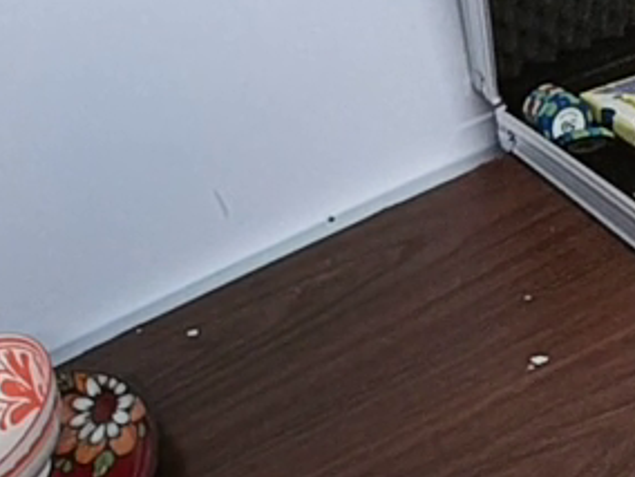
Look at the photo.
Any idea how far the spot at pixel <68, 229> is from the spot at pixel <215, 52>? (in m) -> 0.148
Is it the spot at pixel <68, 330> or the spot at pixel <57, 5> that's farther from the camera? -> spot at pixel <68, 330>
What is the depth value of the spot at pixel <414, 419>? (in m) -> 0.371
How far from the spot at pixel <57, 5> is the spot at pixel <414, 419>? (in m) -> 0.304
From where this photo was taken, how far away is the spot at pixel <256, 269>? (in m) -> 0.504
